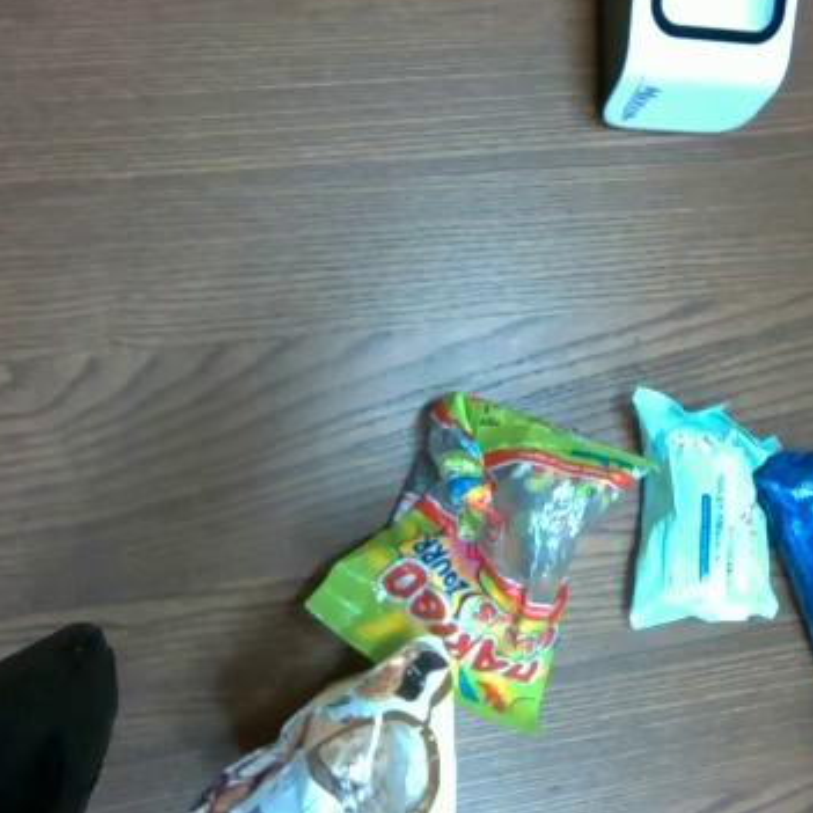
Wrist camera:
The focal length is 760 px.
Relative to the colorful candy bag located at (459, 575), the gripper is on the right.
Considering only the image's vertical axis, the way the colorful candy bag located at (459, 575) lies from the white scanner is down.
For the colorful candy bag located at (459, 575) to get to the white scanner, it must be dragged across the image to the right.
